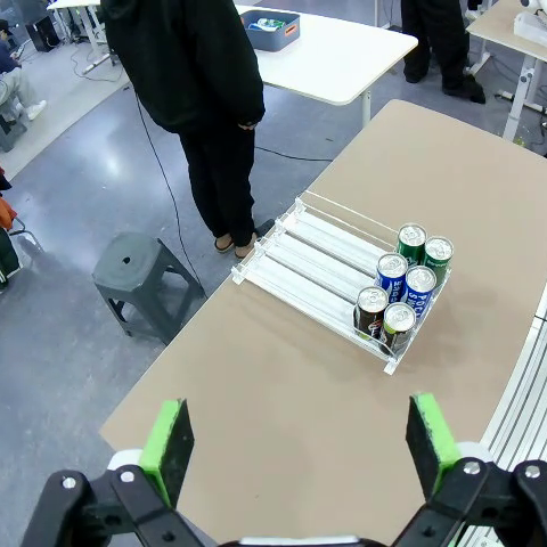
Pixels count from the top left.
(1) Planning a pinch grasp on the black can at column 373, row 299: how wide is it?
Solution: Roughly 49 millimetres
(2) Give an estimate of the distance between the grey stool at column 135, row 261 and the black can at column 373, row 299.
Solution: Roughly 1140 millimetres
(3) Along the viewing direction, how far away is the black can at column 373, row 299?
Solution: Roughly 663 millimetres
